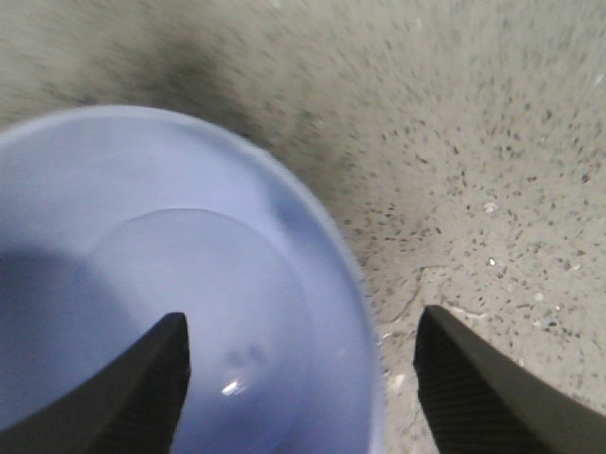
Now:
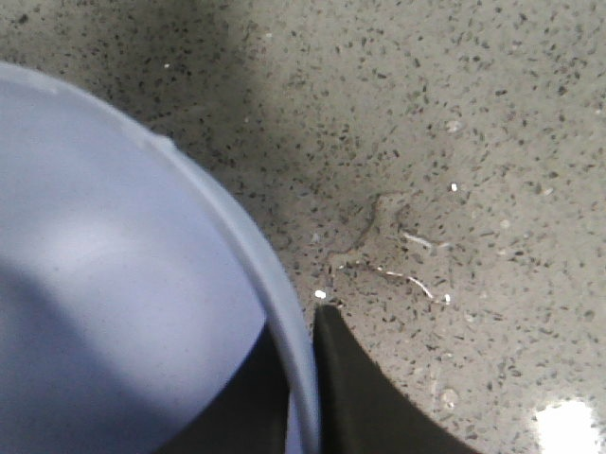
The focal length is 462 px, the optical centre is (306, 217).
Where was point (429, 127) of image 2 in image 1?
[468, 207]
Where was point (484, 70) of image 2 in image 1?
[516, 158]
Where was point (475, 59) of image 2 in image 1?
[508, 148]
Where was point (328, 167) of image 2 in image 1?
[375, 242]
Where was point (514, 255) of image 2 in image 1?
[548, 326]
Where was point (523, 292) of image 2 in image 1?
[556, 360]
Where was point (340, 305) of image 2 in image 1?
[386, 372]
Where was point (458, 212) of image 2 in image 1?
[496, 285]
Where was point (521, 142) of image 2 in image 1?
[551, 223]
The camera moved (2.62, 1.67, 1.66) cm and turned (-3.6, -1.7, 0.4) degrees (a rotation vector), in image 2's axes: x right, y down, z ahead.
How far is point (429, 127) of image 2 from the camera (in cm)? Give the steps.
Same point in image 1: (468, 207)
Lens distortion: small
With the camera's turn undone = (468, 207) rotated by (3.6, 1.7, -0.4) degrees = (484, 176)
Disparity in x = 484 − 429 = 55 px
Pixels from centre = 484 − 306 = 178 px
Depth = (focal length × move right − pixels from centre × move ahead) / disparity = (462 × 2.62 − 178 × 1.66) / 55 = (1210.44 − 295.48) / 55 = 914.96 / 55 = 16.6 cm
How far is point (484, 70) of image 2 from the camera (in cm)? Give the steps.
Same point in image 1: (516, 158)
Lens distortion: small
With the camera's turn undone = (516, 158) rotated by (3.6, 1.7, -0.4) degrees = (535, 126)
Disparity in y = 126 − 70 = 56 px
Pixels from centre = 126 − 217 = -91 px
Depth = (focal length × move down − pixels from centre × move ahead) / disparity = (462 × 1.67 − (-91) × 1.66) / 56 = (771.54 − (-151.06)) / 56 = 922.6 / 56 = 16.5 cm
